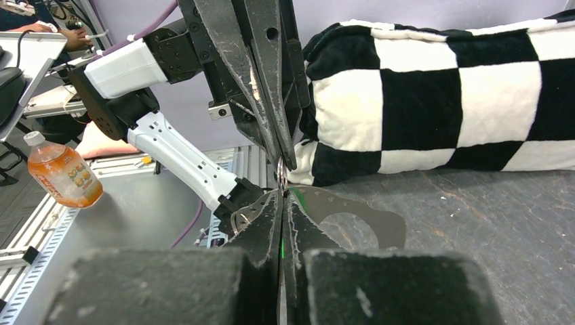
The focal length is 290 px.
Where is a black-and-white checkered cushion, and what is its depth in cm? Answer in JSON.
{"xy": [446, 98], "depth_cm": 54.4}
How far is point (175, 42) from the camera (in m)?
0.294
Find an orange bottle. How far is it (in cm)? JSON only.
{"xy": [58, 168], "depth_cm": 62.7}
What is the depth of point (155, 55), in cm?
32.0
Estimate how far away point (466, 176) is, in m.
0.669
